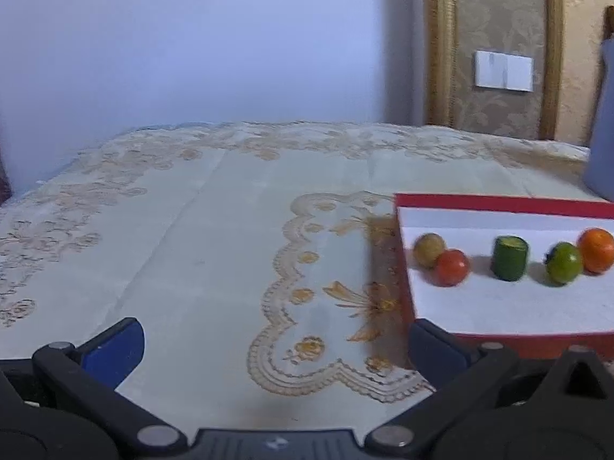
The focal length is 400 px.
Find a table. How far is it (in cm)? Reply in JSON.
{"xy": [234, 218], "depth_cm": 40.8}
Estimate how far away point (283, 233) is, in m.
0.375
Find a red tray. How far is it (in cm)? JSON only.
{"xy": [502, 203], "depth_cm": 34.5}
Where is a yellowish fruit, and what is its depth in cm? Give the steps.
Position in the image: (428, 249)
Opposite edges: (417, 263), (438, 234)
Size in the image = sqrt((438 - 417)^2 + (263 - 234)^2) = 36 px
Real size ≈ 2.8 cm
Depth = focal length * real size / size in the image = 400 * 2.8 / 36 = 31.1 cm
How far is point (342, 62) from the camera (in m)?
0.920
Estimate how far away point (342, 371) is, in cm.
22.4
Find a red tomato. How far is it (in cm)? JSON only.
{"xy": [452, 267], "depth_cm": 28.0}
